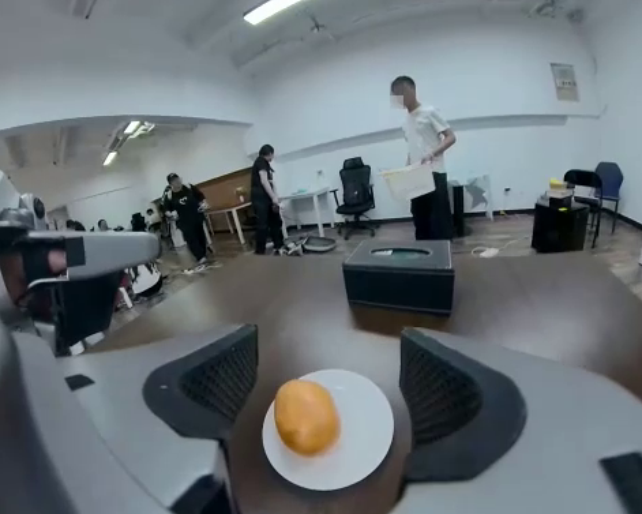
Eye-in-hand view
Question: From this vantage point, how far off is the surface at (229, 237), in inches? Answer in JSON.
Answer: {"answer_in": 196.4}

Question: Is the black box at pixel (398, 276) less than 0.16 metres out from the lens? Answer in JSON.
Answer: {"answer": false}

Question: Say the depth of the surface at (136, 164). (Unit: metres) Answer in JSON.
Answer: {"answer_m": 5.872}

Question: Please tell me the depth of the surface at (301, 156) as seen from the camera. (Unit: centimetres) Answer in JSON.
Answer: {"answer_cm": 369.7}

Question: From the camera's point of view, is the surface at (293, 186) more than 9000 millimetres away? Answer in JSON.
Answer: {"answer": false}

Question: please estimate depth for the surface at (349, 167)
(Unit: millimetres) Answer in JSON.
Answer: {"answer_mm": 3316}

